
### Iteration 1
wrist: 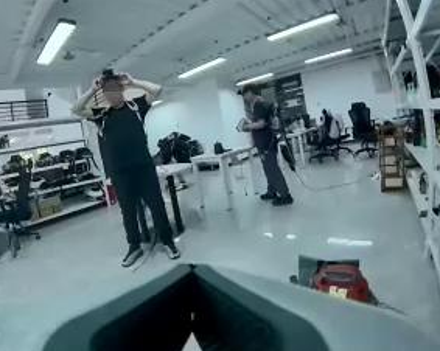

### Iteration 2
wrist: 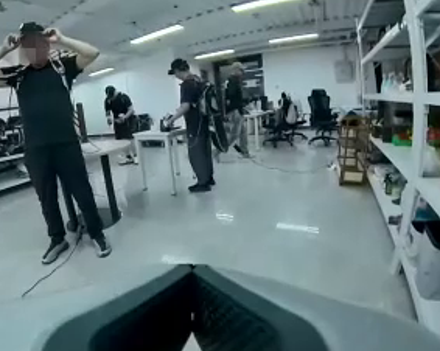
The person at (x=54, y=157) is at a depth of 132 cm.
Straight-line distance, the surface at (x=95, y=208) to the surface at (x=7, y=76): 110 cm.
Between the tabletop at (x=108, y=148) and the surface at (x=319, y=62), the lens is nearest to the tabletop at (x=108, y=148).
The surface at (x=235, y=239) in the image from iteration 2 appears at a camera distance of 179 cm.
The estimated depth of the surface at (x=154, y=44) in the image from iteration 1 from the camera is 340 cm.
